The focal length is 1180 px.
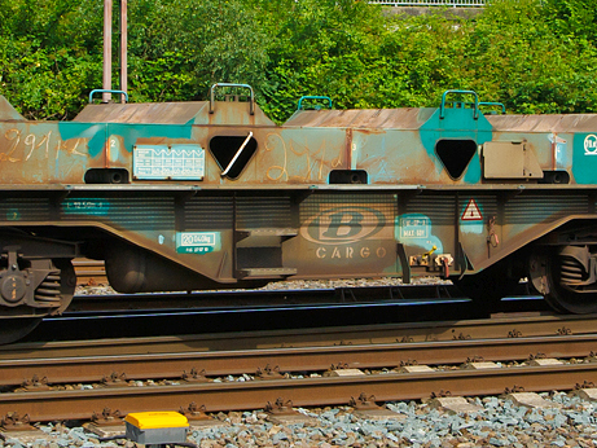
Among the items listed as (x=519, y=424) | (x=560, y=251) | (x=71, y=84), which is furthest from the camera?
(x=71, y=84)

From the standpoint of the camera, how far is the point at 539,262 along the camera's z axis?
13.2 m

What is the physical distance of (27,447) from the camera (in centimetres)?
801

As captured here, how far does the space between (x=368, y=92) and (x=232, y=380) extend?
17522mm

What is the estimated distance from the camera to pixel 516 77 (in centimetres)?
2824

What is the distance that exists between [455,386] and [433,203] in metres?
2.68

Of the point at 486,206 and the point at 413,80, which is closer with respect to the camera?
the point at 486,206

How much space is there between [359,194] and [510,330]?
7.08 feet

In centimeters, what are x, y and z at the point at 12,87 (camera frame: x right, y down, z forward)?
(-596, -283, 2405)

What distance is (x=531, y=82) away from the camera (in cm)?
2815

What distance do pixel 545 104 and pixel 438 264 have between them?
16626mm

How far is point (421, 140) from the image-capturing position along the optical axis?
11791 mm

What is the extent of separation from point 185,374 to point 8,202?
219 cm

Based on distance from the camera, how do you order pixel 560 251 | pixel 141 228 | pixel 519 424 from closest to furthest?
pixel 519 424 < pixel 141 228 < pixel 560 251

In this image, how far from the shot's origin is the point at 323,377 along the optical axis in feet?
33.0

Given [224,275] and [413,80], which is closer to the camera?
[224,275]

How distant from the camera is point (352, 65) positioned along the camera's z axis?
27110 millimetres

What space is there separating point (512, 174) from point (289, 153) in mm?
2460

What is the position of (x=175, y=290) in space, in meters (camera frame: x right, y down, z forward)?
(-1.18, 0.63, 11.29)

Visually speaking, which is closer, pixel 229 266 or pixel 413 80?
pixel 229 266

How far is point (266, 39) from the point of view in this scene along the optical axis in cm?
2576

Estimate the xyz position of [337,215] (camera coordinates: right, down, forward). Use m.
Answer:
(0.38, -0.09, 11.72)

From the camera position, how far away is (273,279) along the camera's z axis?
11.4m
